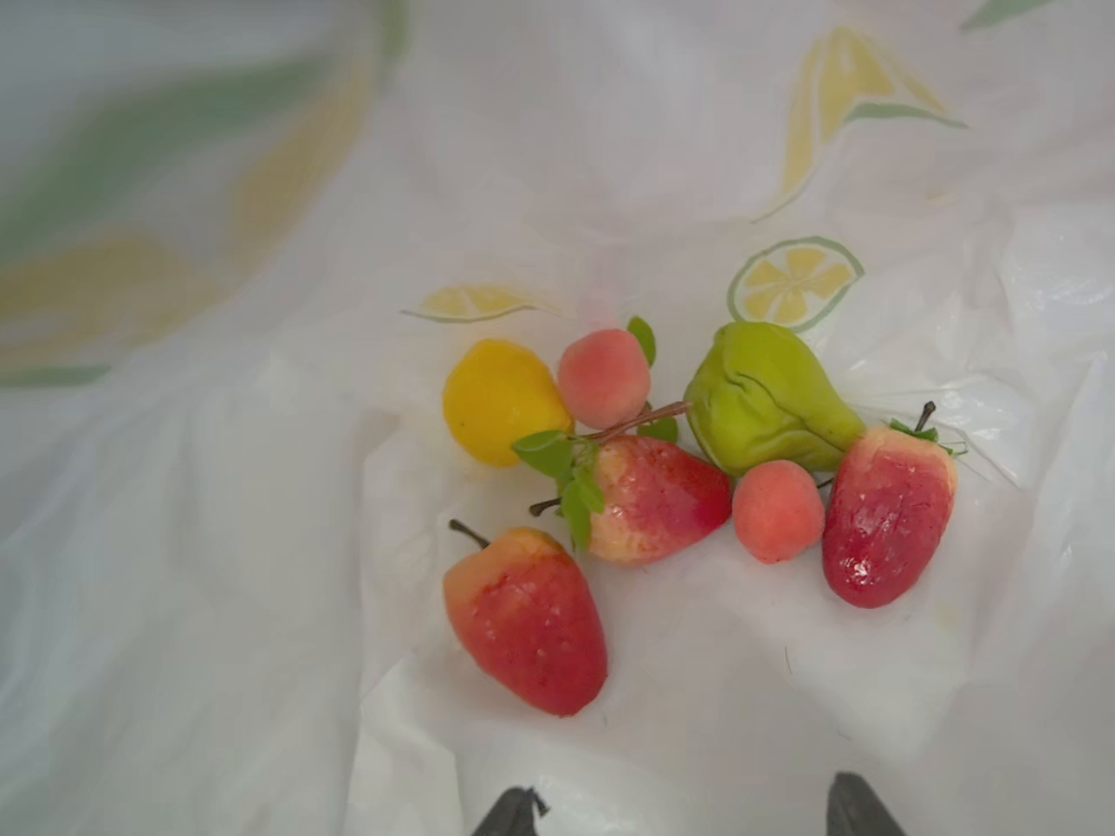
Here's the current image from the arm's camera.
Given the lumpy green plastic fruit near <768, 411>, is the yellow fruit near <502, 400> left or right of it in the image?
[A] right [B] left
[B] left
Is the lumpy green plastic fruit near <768, 411> narrow enough to go between the gripper's fingers at their full opening of 10 cm?
[A] Yes [B] No
[A] Yes
Is the yellow fruit near <502, 400> less than 2 cm in width?
[A] No [B] Yes
[A] No
